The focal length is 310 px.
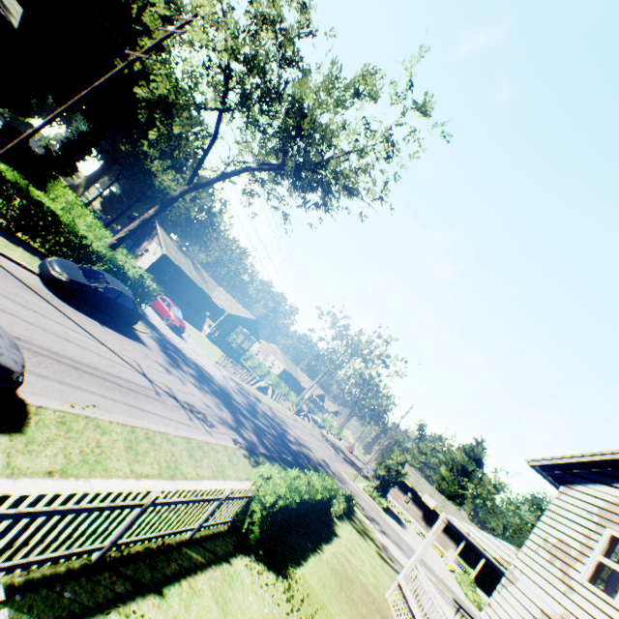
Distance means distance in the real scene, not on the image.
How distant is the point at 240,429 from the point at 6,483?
44.9ft

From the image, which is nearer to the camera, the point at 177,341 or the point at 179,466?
the point at 179,466

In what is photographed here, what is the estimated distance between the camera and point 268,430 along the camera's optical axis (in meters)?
23.5

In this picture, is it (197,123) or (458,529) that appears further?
(197,123)

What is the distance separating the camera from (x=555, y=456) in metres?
10.7

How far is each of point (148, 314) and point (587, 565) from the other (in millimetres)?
26524

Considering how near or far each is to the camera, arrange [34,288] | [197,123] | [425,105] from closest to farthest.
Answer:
1. [34,288]
2. [425,105]
3. [197,123]

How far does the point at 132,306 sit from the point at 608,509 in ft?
64.8

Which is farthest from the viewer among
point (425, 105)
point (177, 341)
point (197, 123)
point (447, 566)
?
point (447, 566)

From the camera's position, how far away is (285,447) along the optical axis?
77.3 ft

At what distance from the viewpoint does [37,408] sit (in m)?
6.48

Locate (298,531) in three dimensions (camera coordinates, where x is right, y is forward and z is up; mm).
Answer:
(-437, 12156, -8718)

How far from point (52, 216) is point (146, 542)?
16.0m

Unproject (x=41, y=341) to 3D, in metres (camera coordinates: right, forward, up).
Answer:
(-7.76, 8.95, -0.94)

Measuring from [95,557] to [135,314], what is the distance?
1318 centimetres

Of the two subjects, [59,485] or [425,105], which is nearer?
[59,485]

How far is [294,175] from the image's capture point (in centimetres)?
2145

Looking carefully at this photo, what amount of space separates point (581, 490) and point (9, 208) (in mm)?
24838

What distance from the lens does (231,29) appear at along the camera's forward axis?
656 inches

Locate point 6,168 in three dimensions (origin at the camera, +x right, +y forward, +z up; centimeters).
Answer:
(-1287, 1313, 597)

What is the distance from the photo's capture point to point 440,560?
135 ft

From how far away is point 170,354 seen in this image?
63.7ft

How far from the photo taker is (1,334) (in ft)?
19.3
